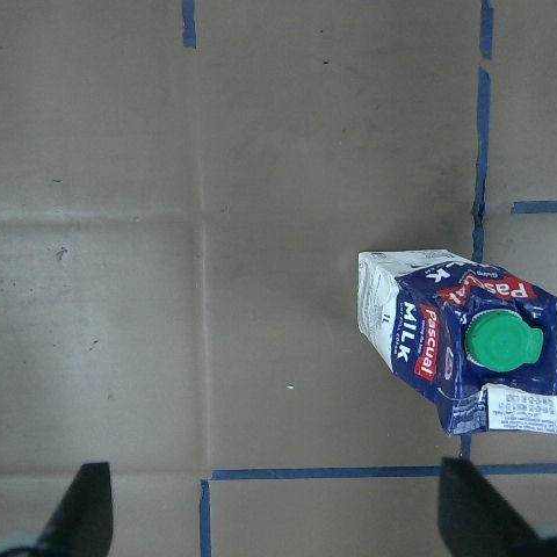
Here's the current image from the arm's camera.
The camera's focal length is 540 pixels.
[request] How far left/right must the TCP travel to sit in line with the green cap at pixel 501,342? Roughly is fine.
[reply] My estimate is 12 centimetres to the right.
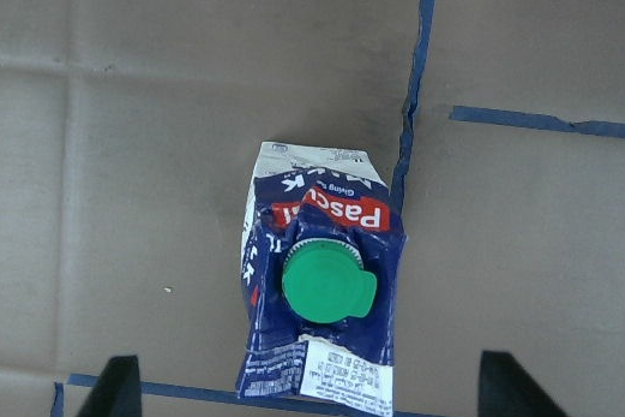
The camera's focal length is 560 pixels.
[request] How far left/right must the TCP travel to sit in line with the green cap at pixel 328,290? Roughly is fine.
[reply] My estimate is 1 centimetre to the right.
